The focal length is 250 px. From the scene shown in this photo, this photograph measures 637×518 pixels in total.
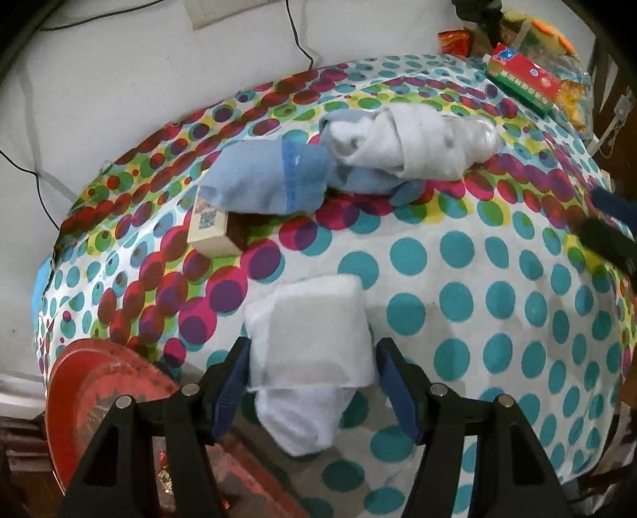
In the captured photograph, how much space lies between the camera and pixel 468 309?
12.4cm

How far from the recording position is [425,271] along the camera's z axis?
136mm

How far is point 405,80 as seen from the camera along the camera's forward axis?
0.206 meters

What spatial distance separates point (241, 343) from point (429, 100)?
278mm

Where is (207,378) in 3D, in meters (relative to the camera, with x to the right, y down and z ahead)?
(-0.040, 0.039, 0.079)

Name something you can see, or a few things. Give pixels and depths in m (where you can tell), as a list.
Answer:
- rolled white sock [410, 144]: 0.096 m
- light blue sock [270, 175]: 0.105 m
- dotted tablecloth [477, 311]: 0.122 m
- red round tray [99, 391]
- small cream box [210, 231]: 0.134 m
- folded white sock [306, 342]: 0.095 m

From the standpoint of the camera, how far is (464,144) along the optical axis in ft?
0.424

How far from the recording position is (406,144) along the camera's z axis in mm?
96

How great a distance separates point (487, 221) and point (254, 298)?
0.168 metres

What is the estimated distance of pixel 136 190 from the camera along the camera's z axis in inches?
8.10

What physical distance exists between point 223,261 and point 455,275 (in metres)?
0.151

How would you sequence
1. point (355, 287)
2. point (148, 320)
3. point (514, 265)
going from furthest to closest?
point (148, 320) → point (514, 265) → point (355, 287)

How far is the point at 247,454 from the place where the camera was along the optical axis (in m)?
0.084

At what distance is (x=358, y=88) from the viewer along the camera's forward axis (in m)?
0.206

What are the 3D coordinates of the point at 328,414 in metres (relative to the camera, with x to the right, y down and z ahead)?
(0.006, 0.058, 0.089)

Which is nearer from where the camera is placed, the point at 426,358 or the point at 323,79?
the point at 426,358

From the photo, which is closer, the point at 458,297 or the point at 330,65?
the point at 458,297

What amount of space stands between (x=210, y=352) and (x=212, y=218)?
0.084 metres
